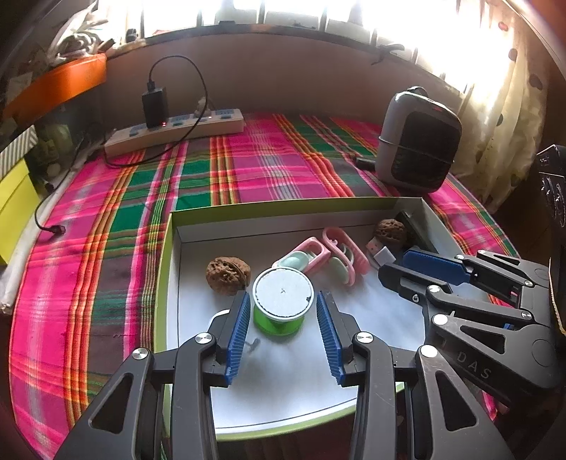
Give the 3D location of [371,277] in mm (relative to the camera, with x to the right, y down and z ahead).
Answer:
(73, 30, 167)

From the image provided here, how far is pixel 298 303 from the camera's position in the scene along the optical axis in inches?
4.47

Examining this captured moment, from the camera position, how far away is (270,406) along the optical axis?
100mm

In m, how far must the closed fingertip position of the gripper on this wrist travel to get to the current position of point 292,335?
0.028

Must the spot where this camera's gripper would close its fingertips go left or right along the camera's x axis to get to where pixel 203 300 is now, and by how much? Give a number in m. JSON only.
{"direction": "left", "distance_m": 0.055}

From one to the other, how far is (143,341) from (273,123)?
0.408 meters

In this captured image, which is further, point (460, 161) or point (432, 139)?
point (460, 161)

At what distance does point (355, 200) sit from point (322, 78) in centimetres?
41.1

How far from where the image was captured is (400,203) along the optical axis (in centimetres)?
19.5

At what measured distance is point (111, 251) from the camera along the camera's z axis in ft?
0.512

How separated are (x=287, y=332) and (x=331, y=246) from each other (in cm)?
7.2

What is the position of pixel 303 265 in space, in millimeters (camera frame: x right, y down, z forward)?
(14, 17, 143)

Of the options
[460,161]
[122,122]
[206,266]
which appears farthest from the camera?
[460,161]

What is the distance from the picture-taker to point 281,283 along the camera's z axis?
12.0cm

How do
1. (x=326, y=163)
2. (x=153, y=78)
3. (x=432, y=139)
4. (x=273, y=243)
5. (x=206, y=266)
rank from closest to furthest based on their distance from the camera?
(x=206, y=266) < (x=273, y=243) < (x=432, y=139) < (x=326, y=163) < (x=153, y=78)

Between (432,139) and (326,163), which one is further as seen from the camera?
(326,163)

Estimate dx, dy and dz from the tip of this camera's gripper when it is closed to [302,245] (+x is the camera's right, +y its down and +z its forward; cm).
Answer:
(1.5, -3.2, 2.4)

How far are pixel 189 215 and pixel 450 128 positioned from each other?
312 mm

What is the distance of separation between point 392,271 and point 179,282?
5.95 inches

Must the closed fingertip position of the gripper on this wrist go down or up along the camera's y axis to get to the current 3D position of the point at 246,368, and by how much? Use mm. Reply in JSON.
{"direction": "down", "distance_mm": 43}

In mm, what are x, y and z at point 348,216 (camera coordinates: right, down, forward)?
(60, -22, 191)

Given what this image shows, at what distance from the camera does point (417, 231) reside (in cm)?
17.1

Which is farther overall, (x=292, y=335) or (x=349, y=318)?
(x=292, y=335)

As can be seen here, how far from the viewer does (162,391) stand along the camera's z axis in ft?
0.201

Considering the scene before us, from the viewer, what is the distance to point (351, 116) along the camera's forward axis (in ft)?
1.586

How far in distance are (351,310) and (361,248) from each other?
6.2cm

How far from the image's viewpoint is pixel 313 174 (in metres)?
0.262
